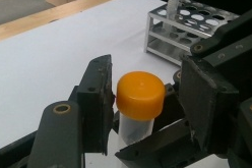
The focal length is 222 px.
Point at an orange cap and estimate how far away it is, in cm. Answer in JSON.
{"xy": [140, 95], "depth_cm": 9.3}
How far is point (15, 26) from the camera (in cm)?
47.4
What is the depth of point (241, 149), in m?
0.064
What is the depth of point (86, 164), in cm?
21.9
